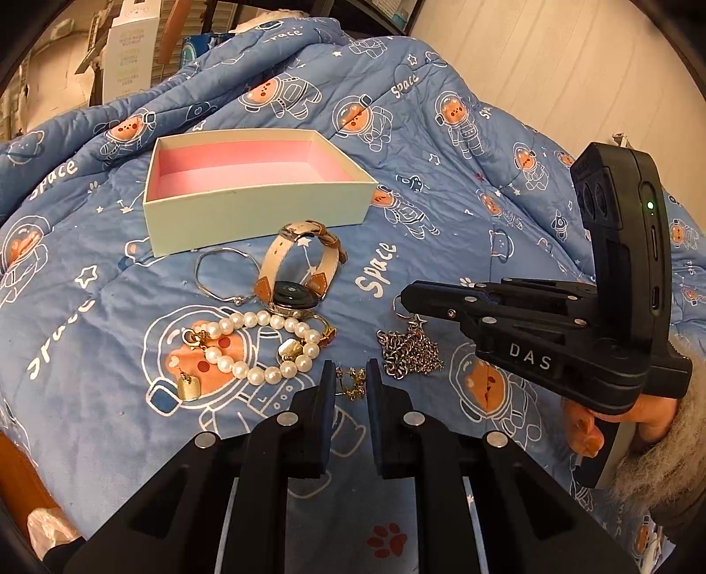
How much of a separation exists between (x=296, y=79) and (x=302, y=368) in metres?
0.375

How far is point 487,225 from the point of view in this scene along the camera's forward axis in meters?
0.359

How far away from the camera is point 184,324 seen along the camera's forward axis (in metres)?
0.141

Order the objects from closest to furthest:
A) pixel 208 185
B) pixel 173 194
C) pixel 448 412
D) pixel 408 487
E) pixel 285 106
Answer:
1. pixel 408 487
2. pixel 448 412
3. pixel 173 194
4. pixel 208 185
5. pixel 285 106

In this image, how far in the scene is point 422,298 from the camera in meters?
0.162

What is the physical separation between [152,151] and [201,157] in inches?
4.02

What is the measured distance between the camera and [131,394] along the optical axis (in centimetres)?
10.0

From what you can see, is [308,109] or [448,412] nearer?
[448,412]

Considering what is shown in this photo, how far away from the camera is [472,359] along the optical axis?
0.663 ft

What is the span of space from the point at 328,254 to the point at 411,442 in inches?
5.80

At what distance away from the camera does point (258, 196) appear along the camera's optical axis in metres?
0.181

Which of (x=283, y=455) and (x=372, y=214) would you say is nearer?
(x=283, y=455)

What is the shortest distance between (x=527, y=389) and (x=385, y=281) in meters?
0.163

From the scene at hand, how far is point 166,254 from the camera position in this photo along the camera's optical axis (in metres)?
0.170

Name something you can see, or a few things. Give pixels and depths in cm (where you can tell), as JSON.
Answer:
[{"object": "pearl bracelet", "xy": [256, 345]}, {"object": "thin silver bangle", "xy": [221, 274]}, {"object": "silver chain", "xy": [408, 353]}, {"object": "cream strap", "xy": [271, 262], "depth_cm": 15.8}, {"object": "small gold earring", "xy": [352, 384], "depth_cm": 15.4}]

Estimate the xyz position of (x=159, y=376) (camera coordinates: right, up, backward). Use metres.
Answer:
(-0.105, -0.043, -0.115)

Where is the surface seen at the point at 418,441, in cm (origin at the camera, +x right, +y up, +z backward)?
(2.0, -4.3, -7.1)

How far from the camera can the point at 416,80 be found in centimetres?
35.1
